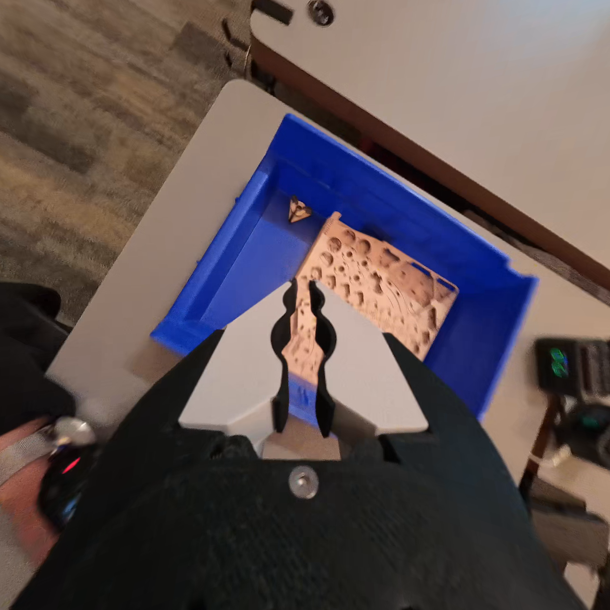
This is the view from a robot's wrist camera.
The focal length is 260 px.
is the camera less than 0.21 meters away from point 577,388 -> No.
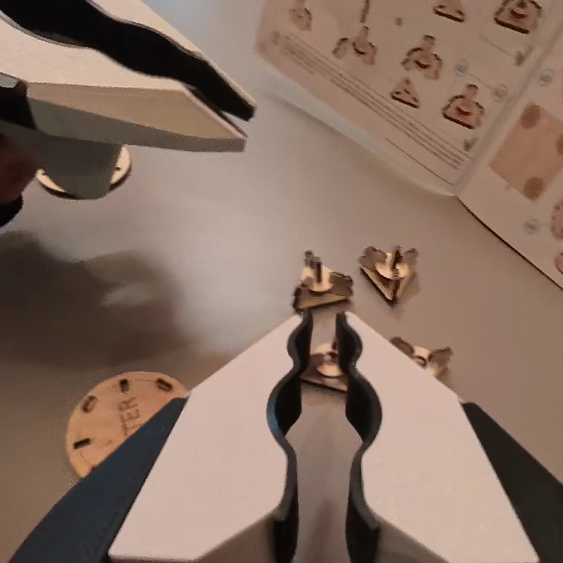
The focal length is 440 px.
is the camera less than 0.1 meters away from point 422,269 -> No.
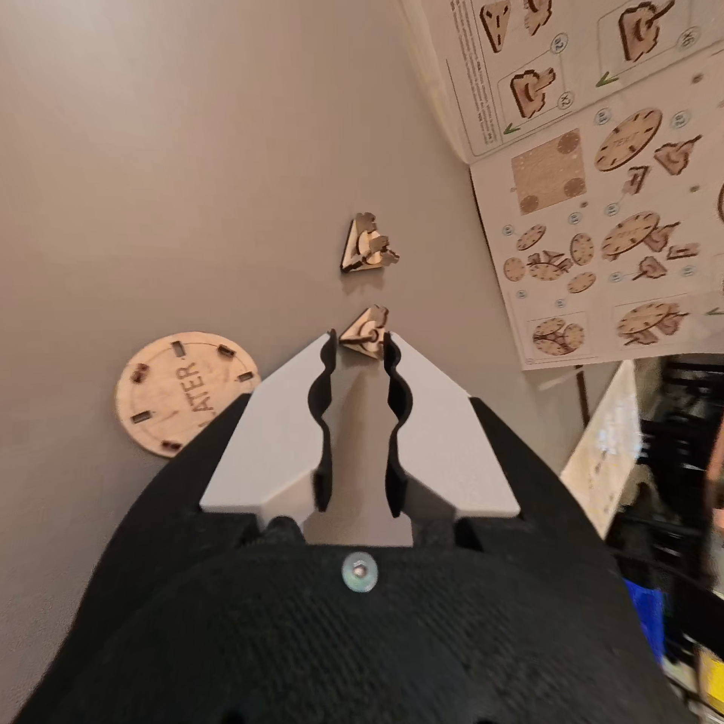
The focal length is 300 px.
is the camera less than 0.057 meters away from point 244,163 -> No.
